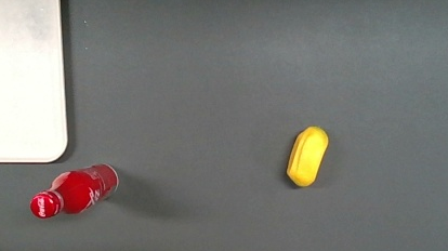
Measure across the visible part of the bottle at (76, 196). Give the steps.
Real size ~ 5.0 cm
Opposite edges: (65, 173), (83, 210)
Size in the image = sqrt((83 - 65)**2 + (210 - 173)**2) = 41 px
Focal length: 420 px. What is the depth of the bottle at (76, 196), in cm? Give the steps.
Distance = focal length * real size / size in the image = 420 * 5.0 / 41 = 51.2 cm
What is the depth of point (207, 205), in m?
0.615
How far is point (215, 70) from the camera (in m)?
0.585
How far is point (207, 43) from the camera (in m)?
0.579
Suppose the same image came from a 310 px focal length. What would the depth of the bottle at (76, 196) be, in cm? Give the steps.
Distance = focal length * real size / size in the image = 310 * 5.0 / 41 = 37.8 cm
